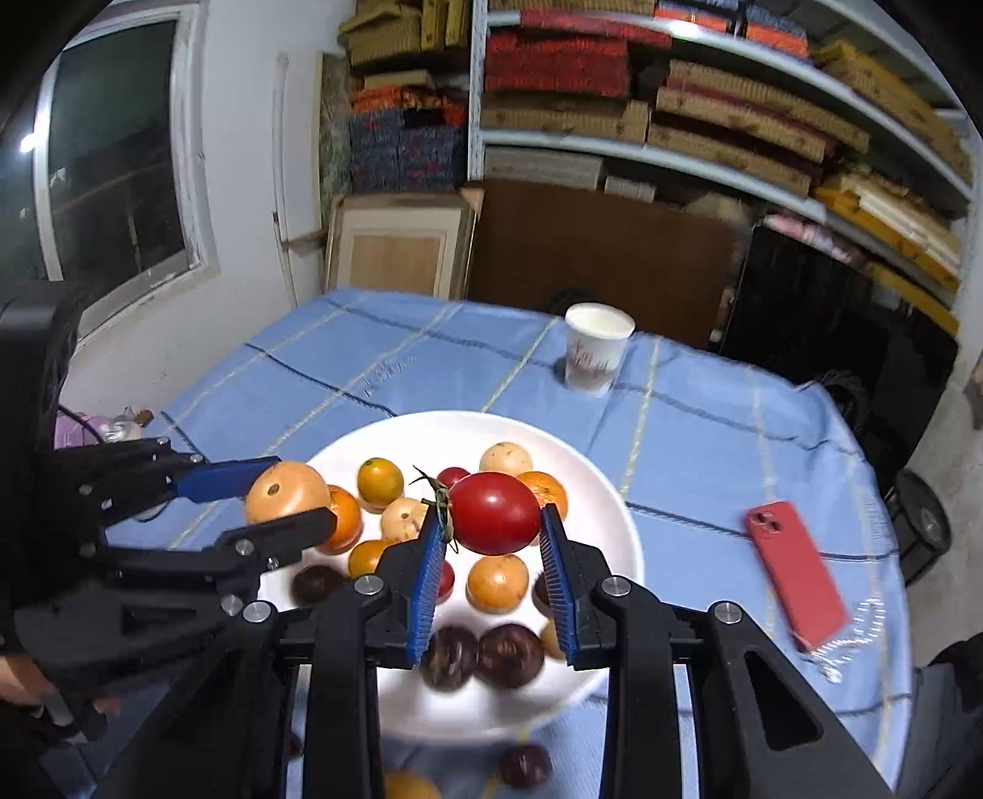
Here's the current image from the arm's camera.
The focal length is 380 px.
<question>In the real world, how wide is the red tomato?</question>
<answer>1.1 inches</answer>
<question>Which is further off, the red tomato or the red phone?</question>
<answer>The red phone</answer>
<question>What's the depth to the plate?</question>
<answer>11.0 inches</answer>
